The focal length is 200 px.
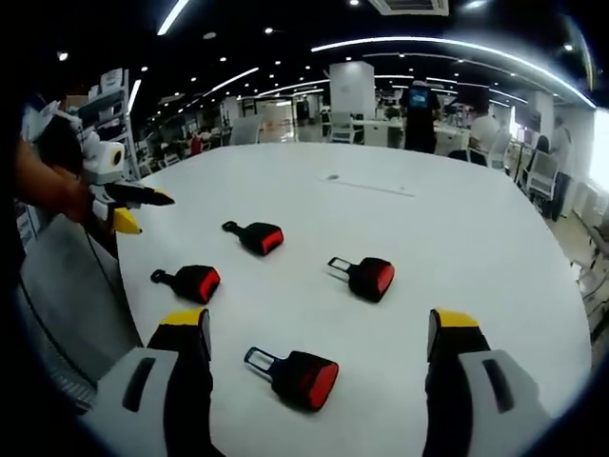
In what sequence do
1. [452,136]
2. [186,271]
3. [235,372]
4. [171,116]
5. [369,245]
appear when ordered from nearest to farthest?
[235,372] → [186,271] → [369,245] → [452,136] → [171,116]

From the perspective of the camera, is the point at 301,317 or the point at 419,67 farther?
the point at 419,67

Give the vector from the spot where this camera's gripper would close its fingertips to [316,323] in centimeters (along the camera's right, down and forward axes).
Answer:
(0.2, 5.3, 9.1)

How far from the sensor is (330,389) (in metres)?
0.136

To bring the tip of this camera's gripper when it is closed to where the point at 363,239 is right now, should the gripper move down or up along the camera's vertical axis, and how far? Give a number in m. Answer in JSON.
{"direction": "up", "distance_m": 0.036}

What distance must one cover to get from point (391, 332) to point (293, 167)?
76.0 centimetres

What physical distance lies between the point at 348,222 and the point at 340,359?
277 mm

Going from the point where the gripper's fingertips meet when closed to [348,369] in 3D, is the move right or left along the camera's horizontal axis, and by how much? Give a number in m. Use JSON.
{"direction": "right", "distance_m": 0.033}

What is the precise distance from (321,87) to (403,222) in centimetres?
695.3

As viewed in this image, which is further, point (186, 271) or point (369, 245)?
point (369, 245)

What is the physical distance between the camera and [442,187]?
53.1 cm

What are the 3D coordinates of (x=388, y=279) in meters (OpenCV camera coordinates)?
(0.097, 0.069, 0.235)

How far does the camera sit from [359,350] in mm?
178

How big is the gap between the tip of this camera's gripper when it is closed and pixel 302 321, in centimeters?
11.0

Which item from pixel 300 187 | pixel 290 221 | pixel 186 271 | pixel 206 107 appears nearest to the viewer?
pixel 186 271

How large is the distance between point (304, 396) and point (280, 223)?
347mm

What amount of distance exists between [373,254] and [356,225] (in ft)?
0.306

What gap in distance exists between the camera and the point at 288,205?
50.5cm

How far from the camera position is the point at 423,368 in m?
0.142

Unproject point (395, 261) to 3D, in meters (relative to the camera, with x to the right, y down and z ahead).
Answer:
(0.130, 0.056, 0.291)

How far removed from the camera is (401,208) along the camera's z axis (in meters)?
0.434

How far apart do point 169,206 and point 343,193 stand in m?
0.628

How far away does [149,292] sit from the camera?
0.854 ft

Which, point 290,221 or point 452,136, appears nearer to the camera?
point 290,221

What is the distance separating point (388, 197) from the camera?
49.0 centimetres

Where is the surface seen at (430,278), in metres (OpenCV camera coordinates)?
(0.172, 0.077, 0.248)

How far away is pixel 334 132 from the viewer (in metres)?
3.366
